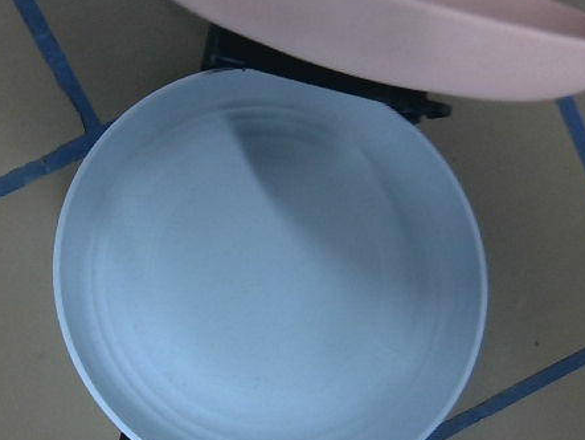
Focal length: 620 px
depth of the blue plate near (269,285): 32.6 cm
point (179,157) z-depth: 31.8 cm
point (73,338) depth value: 27.2 cm
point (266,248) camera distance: 32.6 cm
